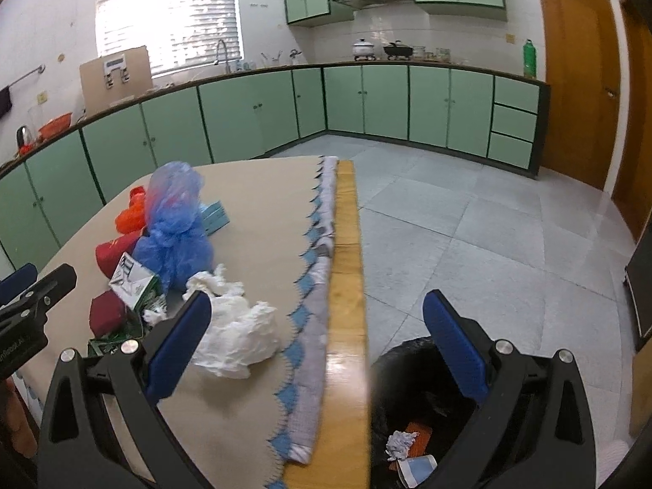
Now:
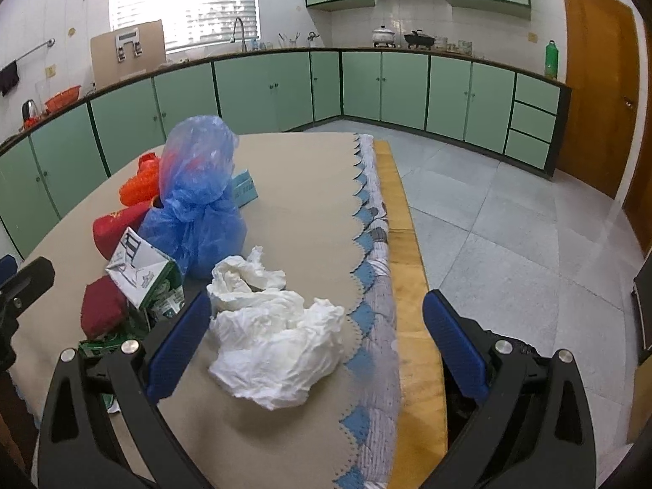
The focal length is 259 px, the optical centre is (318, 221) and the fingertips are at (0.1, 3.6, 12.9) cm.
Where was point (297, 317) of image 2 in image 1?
[240, 313]
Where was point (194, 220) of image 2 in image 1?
[172, 246]
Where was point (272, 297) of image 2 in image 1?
[226, 300]
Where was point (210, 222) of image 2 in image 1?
[185, 246]
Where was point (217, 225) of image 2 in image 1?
[190, 248]
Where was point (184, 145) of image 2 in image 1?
[162, 187]
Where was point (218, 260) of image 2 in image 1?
[190, 275]
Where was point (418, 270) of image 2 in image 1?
[356, 278]
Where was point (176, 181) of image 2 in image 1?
[158, 215]
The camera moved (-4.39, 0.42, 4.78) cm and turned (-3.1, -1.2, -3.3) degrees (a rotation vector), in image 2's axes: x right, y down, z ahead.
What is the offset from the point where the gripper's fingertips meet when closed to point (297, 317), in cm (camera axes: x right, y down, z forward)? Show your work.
Same point in image 1: (240, 313)
Lens distortion: too large to triangulate
Depth by eye ≈ 12.1 cm
Right of the camera ≈ -1.0 cm
Down from the camera ≈ 4.7 cm
From the fingertips = (right, down, depth) - fingertips = (-1.0, 4.7, 12.1) - (0.1, 3.6, 12.9) = (-1.1, 1.1, -0.8) cm
Between the fingers? yes
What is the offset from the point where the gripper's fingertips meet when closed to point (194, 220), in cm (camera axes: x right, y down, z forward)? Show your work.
Same point in image 1: (172, 246)
Lens distortion: too large to triangulate
Depth by eye ≈ 16.7 cm
Right of the camera ≈ -8.7 cm
Down from the camera ≈ 0.0 cm
From the fingertips = (right, down, depth) - fingertips = (-8.7, 0.0, 16.7) - (0.1, 3.6, 12.9) = (-8.8, -3.6, 3.8) cm
Between the fingers? no
